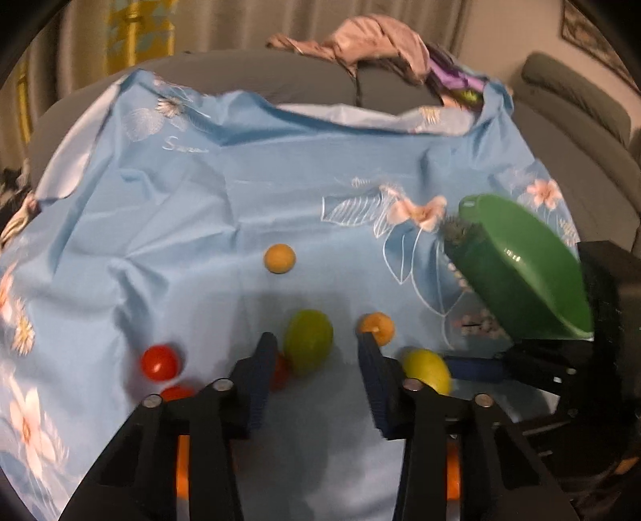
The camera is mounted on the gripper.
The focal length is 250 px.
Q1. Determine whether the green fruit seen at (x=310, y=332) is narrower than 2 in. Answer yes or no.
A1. yes

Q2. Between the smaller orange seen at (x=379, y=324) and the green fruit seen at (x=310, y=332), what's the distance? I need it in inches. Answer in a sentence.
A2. It's about 2.0 in.

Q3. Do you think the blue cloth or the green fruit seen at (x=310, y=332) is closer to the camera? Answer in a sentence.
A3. The closer one is the green fruit.

